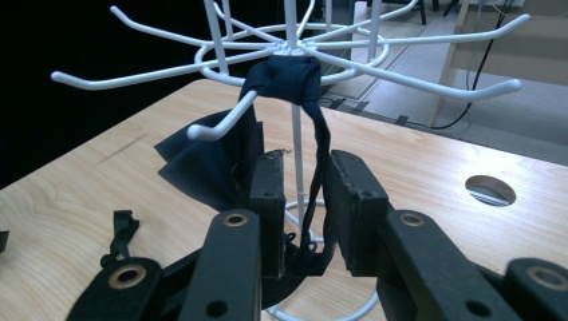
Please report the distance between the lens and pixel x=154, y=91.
1248 mm

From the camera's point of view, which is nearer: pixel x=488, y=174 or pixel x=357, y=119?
pixel x=488, y=174

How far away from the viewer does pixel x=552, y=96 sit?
1623 mm

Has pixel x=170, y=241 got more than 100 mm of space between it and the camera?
yes

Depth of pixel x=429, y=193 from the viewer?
333 mm

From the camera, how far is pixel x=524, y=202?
313 mm

